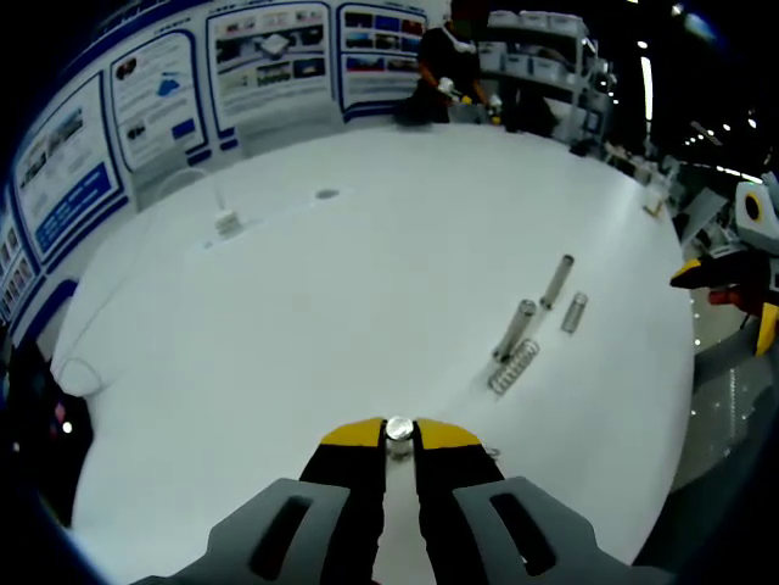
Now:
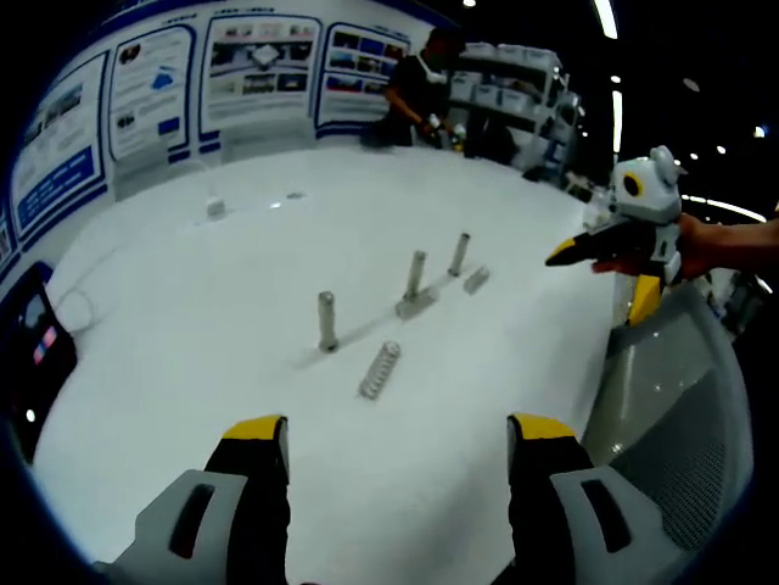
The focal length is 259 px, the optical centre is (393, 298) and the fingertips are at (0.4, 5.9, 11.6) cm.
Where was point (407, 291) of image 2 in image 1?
[499, 349]
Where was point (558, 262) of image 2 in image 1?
[679, 285]
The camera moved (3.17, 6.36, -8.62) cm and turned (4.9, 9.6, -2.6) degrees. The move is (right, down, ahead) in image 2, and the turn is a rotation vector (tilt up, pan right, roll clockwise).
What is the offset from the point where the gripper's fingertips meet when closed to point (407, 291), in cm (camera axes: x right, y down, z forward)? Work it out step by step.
In image 1: (499, 349)
Lens distortion: small
Without the rotation = (499, 349) rotated by (-4.9, -9.6, 2.6) degrees = (450, 373)
Disparity in y = 373 − 291 = 82 px
Pixels from centre = 373 − 298 = 75 px
Depth = (focal length × move down − pixels from centre × move ahead) / disparity = (259 × 6.36 − 75 × (-8.62)) / 82 = (1647.24 − (-646.5)) / 82 = 2293.74 / 82 = 28.0 cm
Right of the camera = (x − centre x) × depth / focal length = (407 − 393) × 28.0 / 259 = 1.5 cm
Down from the camera = (y − centre y) × depth / focal length = (291 − 298) × 28.0 / 259 = -0.8 cm
Offset = (right, down, depth) − fingertips = (1.5, -0.8, 28.0) − (0.4, 5.9, 11.6) = (1.1, -6.7, 16.4) cm
Between the fingers? no
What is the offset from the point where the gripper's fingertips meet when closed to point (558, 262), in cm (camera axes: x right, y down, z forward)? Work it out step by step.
In image 1: (679, 285)
Lens distortion: too large to triangulate
Estimated depth ≈ 25.9 cm
Right of the camera ≈ 19.4 cm
Down from the camera ≈ -4.2 cm
Offset = (right, down, depth) − fingertips = (19.4, -4.2, 25.9) − (0.4, 5.9, 11.6) = (19.0, -10.1, 14.3) cm
Between the fingers? no
